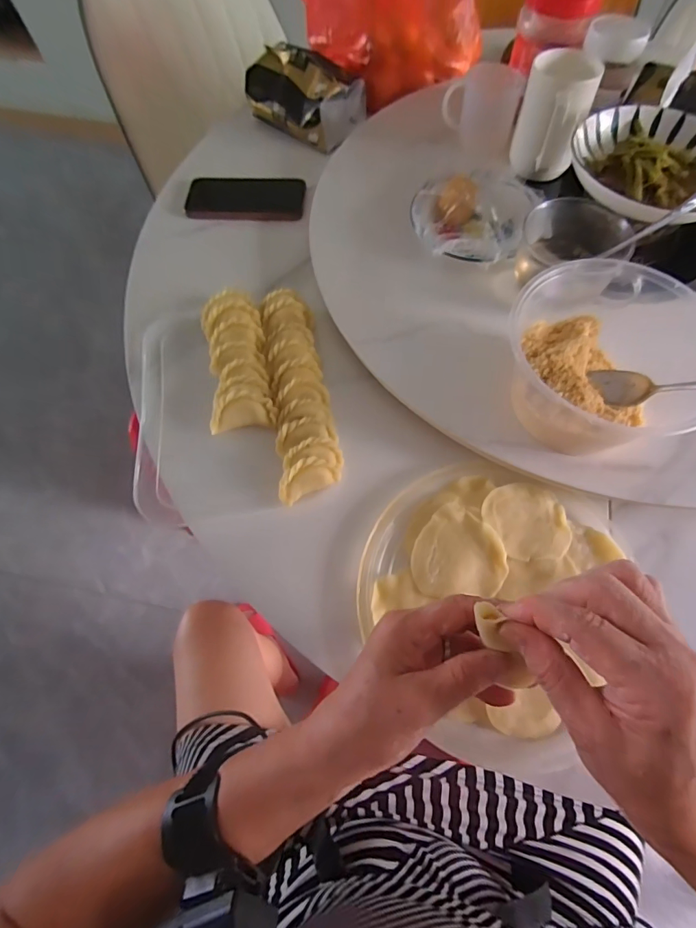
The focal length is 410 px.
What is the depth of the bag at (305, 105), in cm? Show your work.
Endpoints: (251, 65), (356, 125)
Actual size ≈ 17.7 cm
Size in pixels = √((356 - 251)² + (125 - 65)²) = 121 px
Distance from the camera = focal length × actual size / size in pixels = 410 × 17.7 / 121 = 60.0 cm
